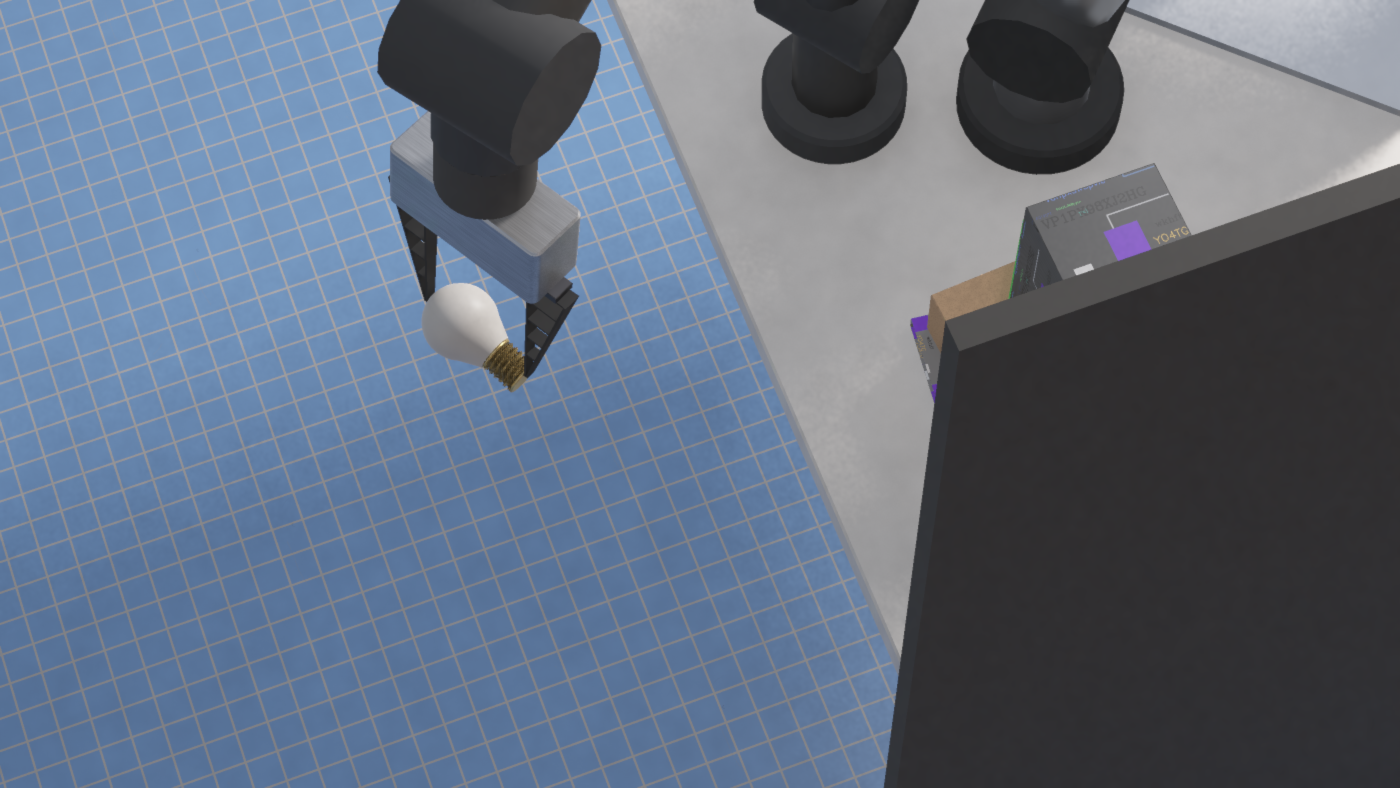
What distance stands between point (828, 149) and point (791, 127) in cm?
3.4

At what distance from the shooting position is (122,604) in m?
3.14

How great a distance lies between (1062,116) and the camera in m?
2.36

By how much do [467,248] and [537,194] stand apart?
6.2cm

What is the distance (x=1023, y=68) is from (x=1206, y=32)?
0.23 meters

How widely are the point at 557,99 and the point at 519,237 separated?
0.12 metres

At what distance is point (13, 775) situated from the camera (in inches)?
120.67

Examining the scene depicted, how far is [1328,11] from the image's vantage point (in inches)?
95.93

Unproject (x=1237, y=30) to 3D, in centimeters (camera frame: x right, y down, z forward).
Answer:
(43.2, -29.2, 243.0)

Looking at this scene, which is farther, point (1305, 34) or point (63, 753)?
point (63, 753)

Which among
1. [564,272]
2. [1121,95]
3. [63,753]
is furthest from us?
[63,753]

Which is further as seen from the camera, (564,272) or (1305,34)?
(1305,34)

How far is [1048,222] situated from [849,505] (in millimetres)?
300

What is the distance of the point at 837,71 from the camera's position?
230.8 cm

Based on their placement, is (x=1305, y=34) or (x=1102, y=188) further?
(x=1305, y=34)

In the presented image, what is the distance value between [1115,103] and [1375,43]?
0.747 ft

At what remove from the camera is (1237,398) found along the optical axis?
1.88 meters

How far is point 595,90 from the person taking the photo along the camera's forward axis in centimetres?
340.5

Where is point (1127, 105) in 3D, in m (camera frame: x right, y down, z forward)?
(0.341, -0.230, 2.411)

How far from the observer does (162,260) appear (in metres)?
3.32

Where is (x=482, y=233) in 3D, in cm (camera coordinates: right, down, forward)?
(-13.2, -9.8, 184.1)

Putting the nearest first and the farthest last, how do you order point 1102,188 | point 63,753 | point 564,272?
point 564,272
point 1102,188
point 63,753

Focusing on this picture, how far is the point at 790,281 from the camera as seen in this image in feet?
7.70
